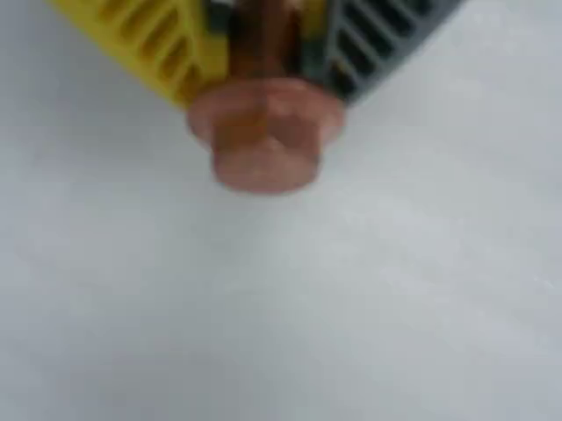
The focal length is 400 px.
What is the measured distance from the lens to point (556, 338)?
17.0cm

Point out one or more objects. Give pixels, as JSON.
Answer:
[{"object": "copper bolt", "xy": [265, 135]}]
